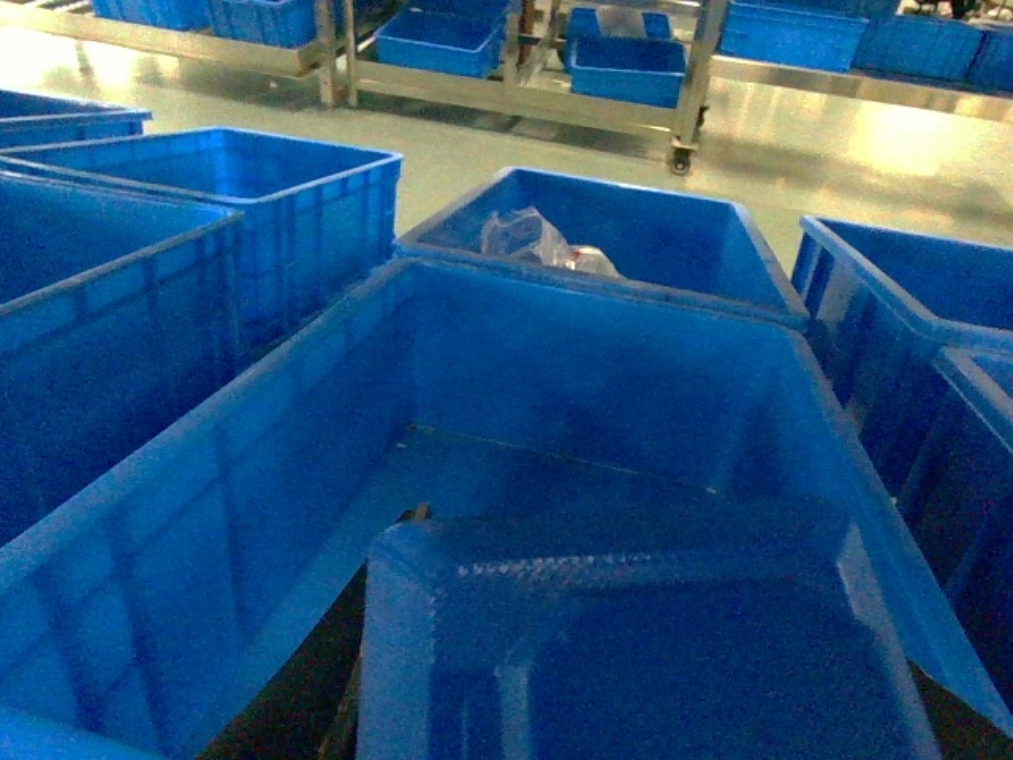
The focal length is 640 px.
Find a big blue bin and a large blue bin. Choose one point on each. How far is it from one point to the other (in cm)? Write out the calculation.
Big blue bin: at (888, 293), depth: about 57.0 cm
Large blue bin: at (469, 436), depth: about 57.4 cm
Offset in the image plane: about 39.8 cm
Depth offset = 57.4 - 57.0 = 0.4 cm
Distance = sqrt(offset in the image plane^2 + depth offset^2) = sqrt(39.8^2 + 0.4^2) = 39.8 cm
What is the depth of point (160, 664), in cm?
27.3
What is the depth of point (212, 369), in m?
0.575
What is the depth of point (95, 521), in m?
0.224
